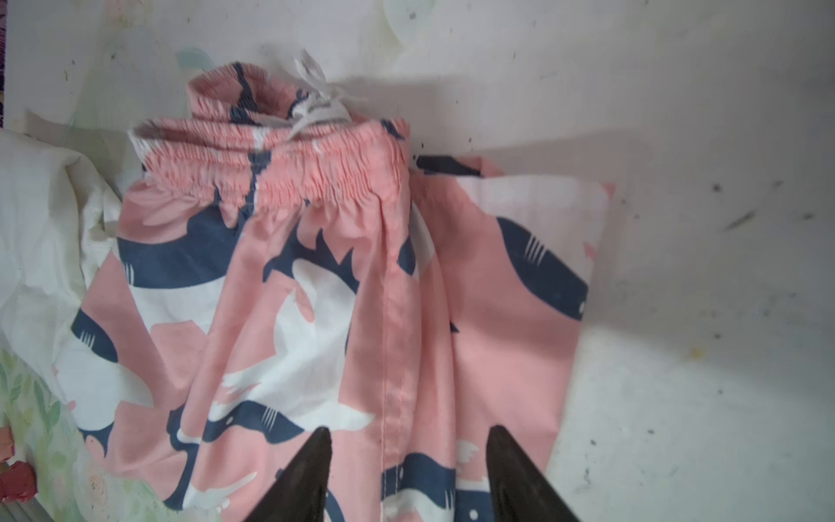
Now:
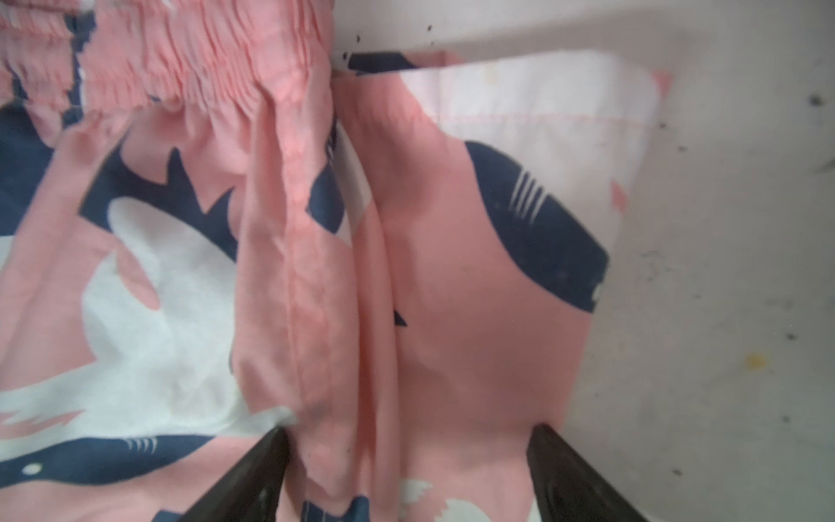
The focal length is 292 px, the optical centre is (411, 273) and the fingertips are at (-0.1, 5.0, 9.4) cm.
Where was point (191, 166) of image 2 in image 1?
[327, 237]
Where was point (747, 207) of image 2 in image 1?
[683, 253]
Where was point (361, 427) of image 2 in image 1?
[420, 398]
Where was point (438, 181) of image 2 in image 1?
[479, 240]
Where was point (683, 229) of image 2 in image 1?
[641, 267]
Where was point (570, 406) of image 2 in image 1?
[571, 386]
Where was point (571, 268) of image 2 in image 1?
[563, 292]
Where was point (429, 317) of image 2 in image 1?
[477, 323]
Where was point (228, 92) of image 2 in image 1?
[351, 195]
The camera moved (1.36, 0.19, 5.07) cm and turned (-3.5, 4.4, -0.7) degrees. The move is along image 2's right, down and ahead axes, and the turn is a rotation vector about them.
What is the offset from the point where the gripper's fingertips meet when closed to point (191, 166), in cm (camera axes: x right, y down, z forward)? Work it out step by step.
In image 1: (327, 237)
Lens distortion: small
With the camera's turn undone = (327, 237) rotated by (3.5, -4.4, 0.7) degrees = (302, 216)
Parallax in x = 302 − 191 = 111 px
Pixels from centre = 302 − 411 = -109 px
Depth = (focal length × move right − pixels from centre × move ahead) ÷ parallax = (292 × 1.36 − (-109) × 5.07) ÷ 111 = (397.12 − (-552.63)) ÷ 111 = 949.75 ÷ 111 = 8.6 cm
Right of the camera ≈ -6.4 cm
Down from the camera ≈ -2.9 cm
Offset = (right, down, depth) − fingertips = (-6.4, -2.9, 8.6) − (-0.1, 5.0, 9.4) = (-6.3, -7.9, -0.8) cm
Would the fingertips close on that exact spot? no
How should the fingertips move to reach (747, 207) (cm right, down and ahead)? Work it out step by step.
In image 1: (683, 253)
Lens distortion: small
With the camera's turn undone = (683, 253) rotated by (3.5, -4.4, 0.7) degrees = (645, 240)
Parallax in x = 645 − 747 = -102 px
Pixels from centre = 645 − 411 = 234 px
Depth = (focal length × move right − pixels from centre × move ahead) ÷ parallax = (292 × 1.36 − 234 × 5.07) ÷ (-102) = (397.12 − 1186.38) ÷ (-102) = -789.26 ÷ (-102) = 7.7 cm
Right of the camera = (x − centre x) × depth ÷ focal length = (747 − 411) × 7.7 ÷ 292 = 8.9 cm
Down from the camera = (y − centre y) × depth ÷ focal length = (207 − 273) × 7.7 ÷ 292 = -1.7 cm
Offset = (right, down, depth) − fingertips = (8.9, -1.7, 7.7) − (-0.1, 5.0, 9.4) = (9.0, -6.7, -1.7) cm
Would the fingertips close on that exact spot? no
